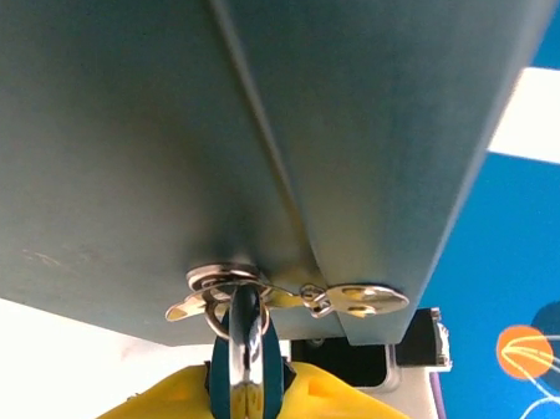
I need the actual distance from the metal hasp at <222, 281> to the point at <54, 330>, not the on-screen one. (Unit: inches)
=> I get 4.6 inches.
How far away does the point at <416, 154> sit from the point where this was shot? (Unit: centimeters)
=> Approximately 4.7 centimeters.
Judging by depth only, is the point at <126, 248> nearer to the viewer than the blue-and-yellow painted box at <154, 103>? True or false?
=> False
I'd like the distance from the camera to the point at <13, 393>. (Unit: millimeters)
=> Somewhere near 153 millimeters.
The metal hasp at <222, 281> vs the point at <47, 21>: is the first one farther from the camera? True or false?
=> True
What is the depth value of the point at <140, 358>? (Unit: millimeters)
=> The depth is 232 millimeters.
